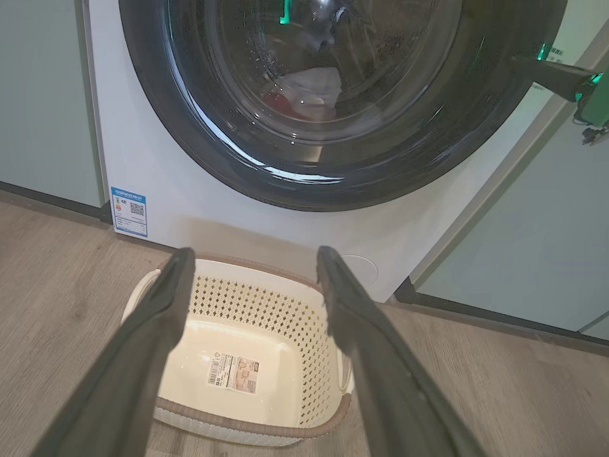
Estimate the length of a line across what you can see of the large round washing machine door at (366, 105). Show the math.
True size ≈ 46.0 cm
Edge pixels: (151, 105), (517, 105)
Apparent size = 517 - 151 = 366 px
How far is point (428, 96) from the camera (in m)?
0.37
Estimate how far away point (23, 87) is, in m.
0.47
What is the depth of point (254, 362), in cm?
53.5
